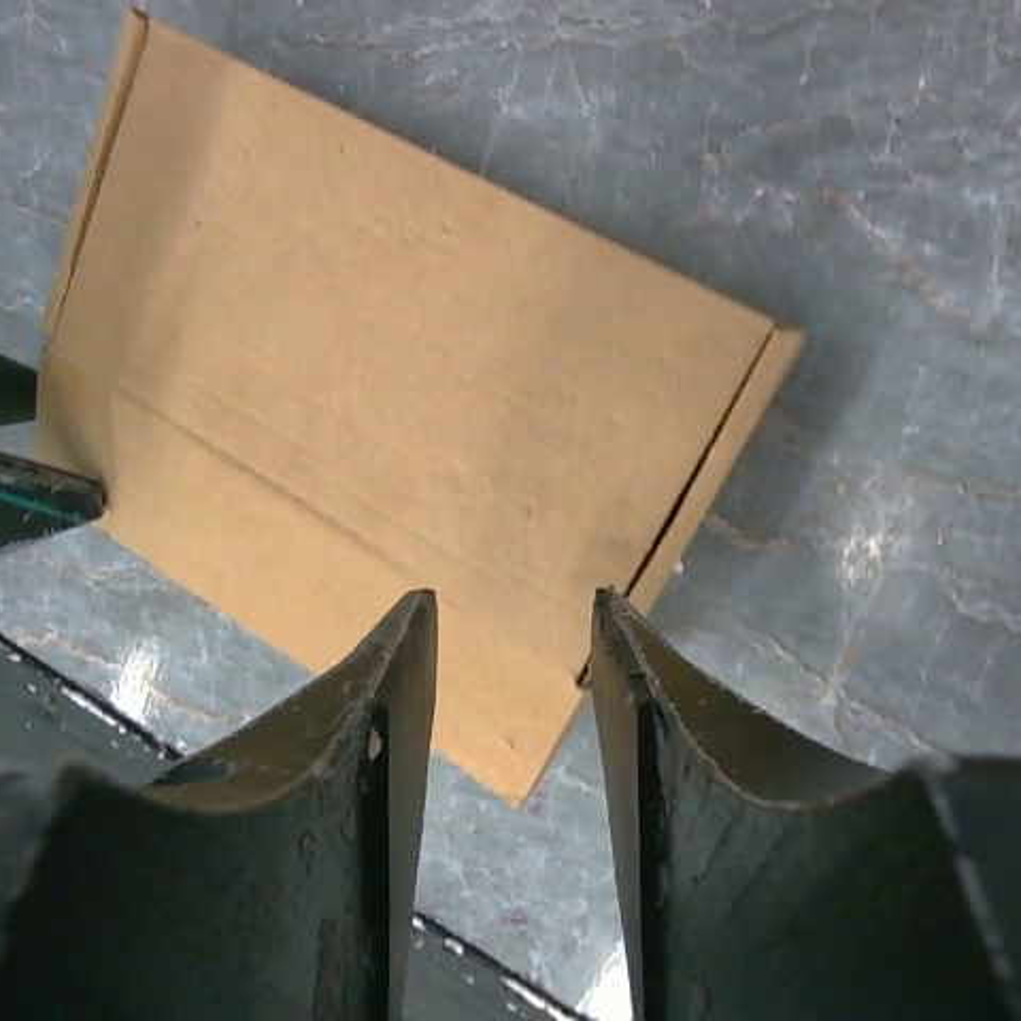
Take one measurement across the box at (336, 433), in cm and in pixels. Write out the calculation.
True size ≈ 13.4 cm
Edges: (242, 622), (467, 173)
Size in the image = √((467 − 242)² + (622 − 173)²) = 502 px
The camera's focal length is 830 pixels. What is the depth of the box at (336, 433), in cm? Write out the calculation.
Distance from the camera = focal length × true size ÷ size in the image = 830 × 13.4 ÷ 502 = 22.2 cm
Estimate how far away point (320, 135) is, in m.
0.197
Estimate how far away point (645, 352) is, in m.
0.182
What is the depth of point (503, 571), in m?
0.199
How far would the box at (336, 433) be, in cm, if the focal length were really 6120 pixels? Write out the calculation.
Distance from the camera = focal length × true size ÷ size in the image = 6120 × 13.4 ÷ 502 = 163.4 cm
